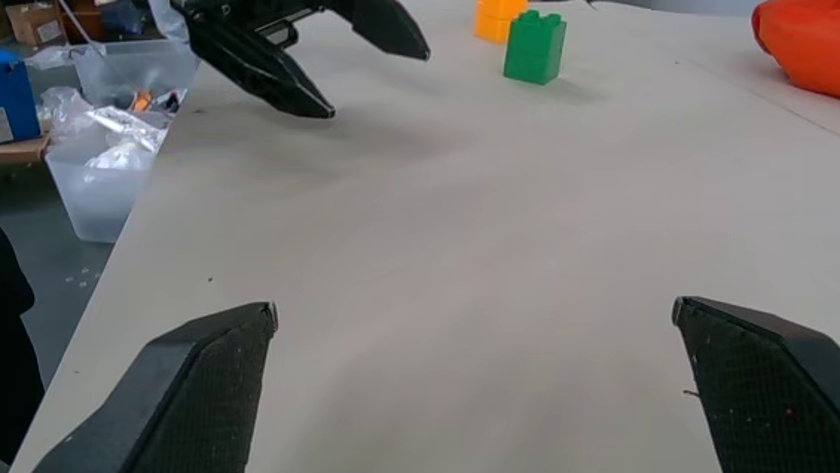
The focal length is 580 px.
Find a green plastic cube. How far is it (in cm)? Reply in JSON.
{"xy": [535, 45], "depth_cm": 39.3}
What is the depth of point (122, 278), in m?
0.187
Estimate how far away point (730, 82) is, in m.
0.455
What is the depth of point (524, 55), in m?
0.400
